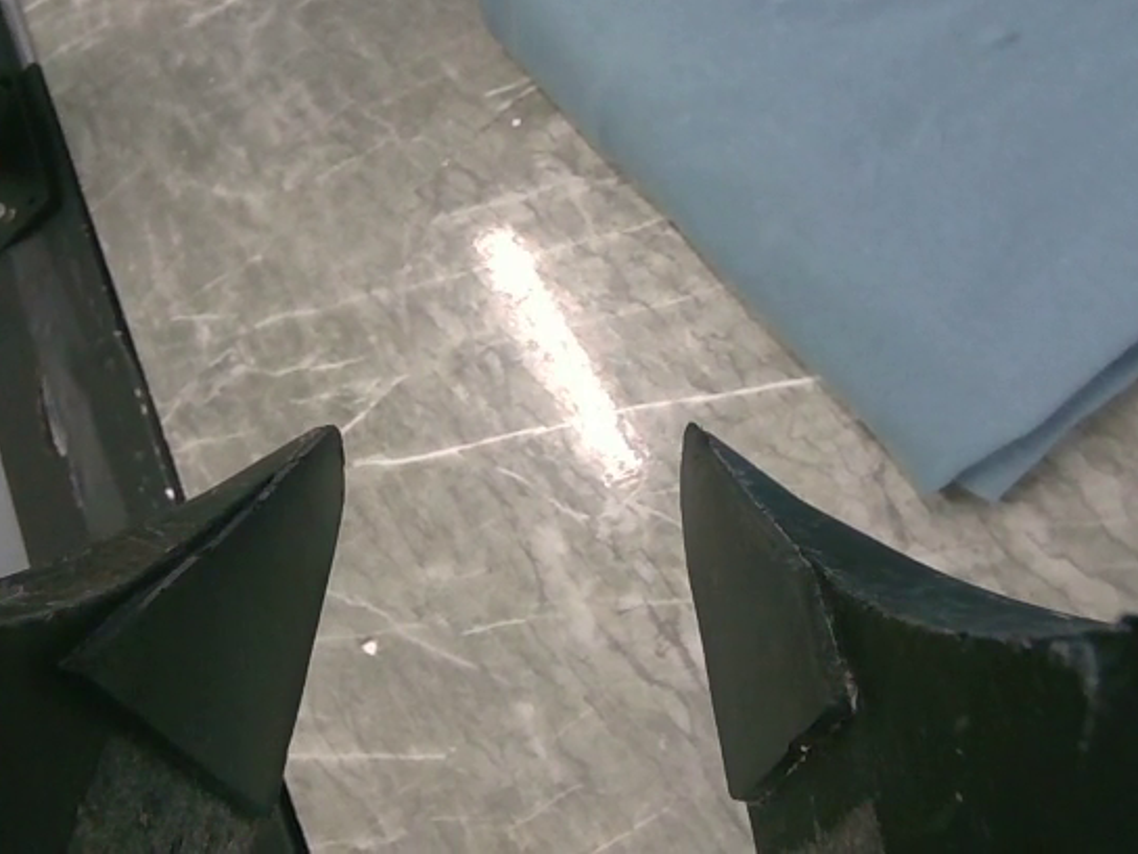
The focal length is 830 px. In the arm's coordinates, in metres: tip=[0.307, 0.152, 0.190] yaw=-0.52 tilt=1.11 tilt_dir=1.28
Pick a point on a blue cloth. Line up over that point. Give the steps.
Blue cloth: at (890, 74)
Spot straight below the gripper: (734, 476)
Gap right in the picture ≈ 0.066 m
Gap up in the picture ≈ 0.143 m
Picture right, in the arm's axes = (cos(yaw), sin(yaw)) = (cos(-0.52), sin(-0.52)) = (0.868, -0.497)
Picture up, in the arm's axes = (-sin(yaw), cos(yaw)) = (0.497, 0.868)
Move = gap right × picture right + gap up × picture up = 0.066 × (0.868, -0.497) + 0.143 × (0.497, 0.868) = (0.128, 0.091) m
Goal = tip + move = (0.307, 0.152) + (0.128, 0.091) = (0.435, 0.243) m
Length of the move = √(0.128² + 0.091²) = 0.157 m
Lined up before moving (within 0.02 m)? 0.157 ≥ 0.02, so no
